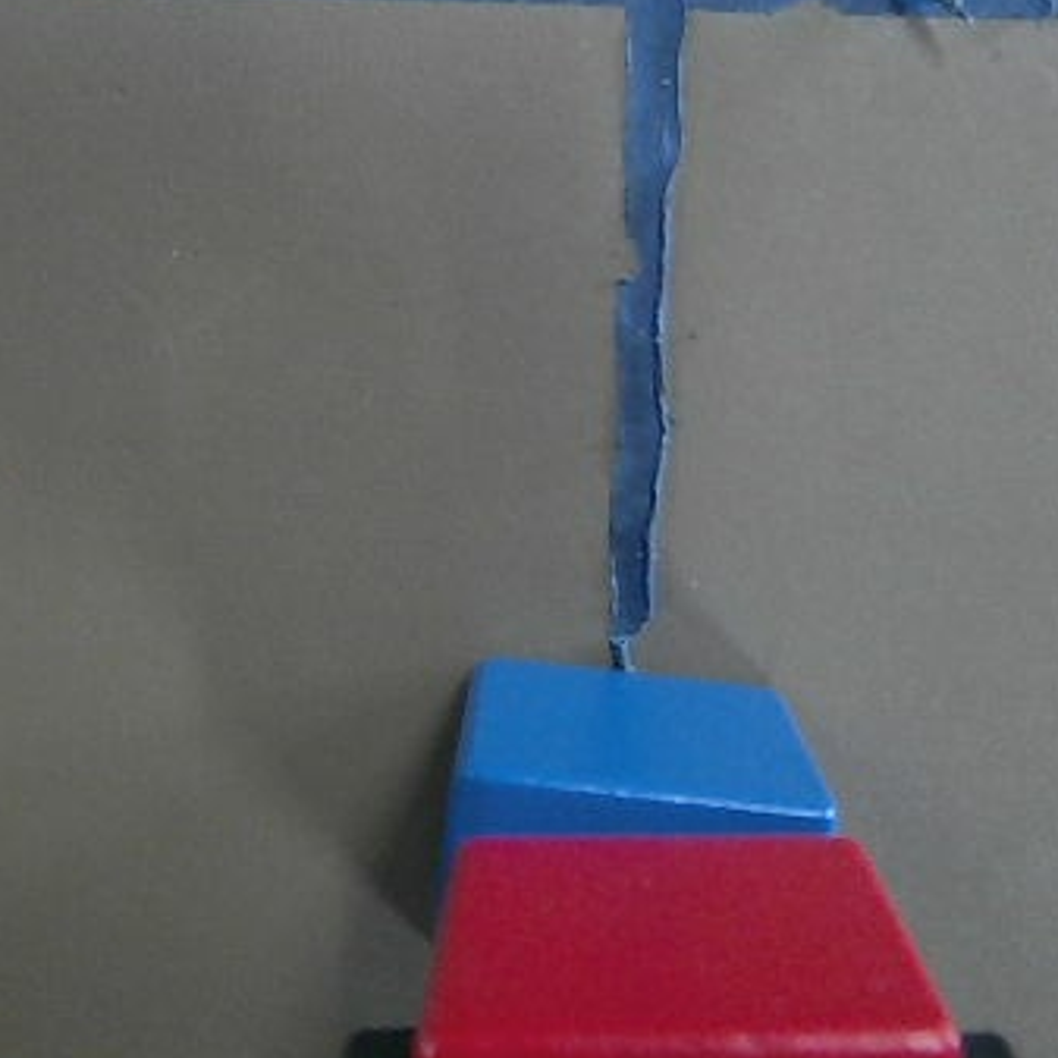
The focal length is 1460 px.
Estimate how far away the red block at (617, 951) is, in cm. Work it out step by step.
Real span ≈ 4.9 cm
Endpoints: (437, 951), (915, 951)
Apparent span = 915 − 437 = 478 px
Depth = focal length × real span ÷ apparent span = 1460 × 4.9 ÷ 478 = 15.0 cm
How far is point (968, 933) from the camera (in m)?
0.242
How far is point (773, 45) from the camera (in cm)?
23.3
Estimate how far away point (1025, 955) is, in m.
0.243
